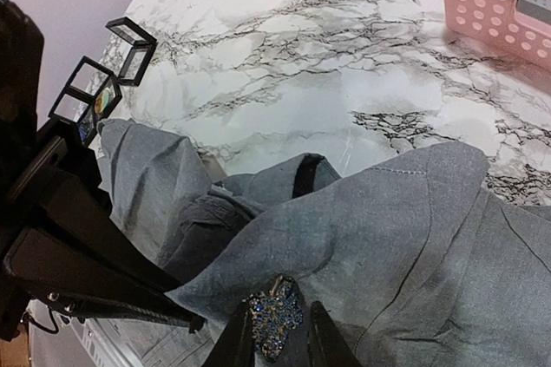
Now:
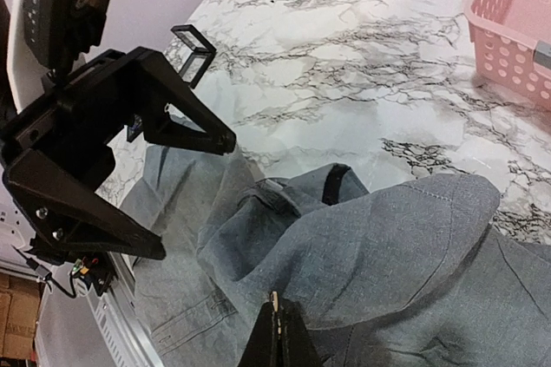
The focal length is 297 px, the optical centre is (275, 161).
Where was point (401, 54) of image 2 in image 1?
[359, 16]
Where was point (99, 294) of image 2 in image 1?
[82, 321]
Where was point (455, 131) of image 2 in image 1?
[433, 94]
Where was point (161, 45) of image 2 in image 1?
[100, 45]
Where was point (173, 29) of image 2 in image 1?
[108, 26]
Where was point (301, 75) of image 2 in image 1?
[251, 53]
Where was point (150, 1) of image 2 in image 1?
[82, 0]
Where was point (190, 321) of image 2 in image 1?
[178, 342]
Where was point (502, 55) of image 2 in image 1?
[477, 6]
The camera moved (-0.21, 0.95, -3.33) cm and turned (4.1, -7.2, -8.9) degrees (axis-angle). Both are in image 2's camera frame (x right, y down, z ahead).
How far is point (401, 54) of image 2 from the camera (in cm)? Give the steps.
In image 1: (359, 16)
Lens distortion: too large to triangulate
Depth ~ 29.1 cm
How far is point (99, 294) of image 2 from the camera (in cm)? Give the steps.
In image 1: (82, 321)
Lens distortion: too large to triangulate
Depth ~ 43.2 cm
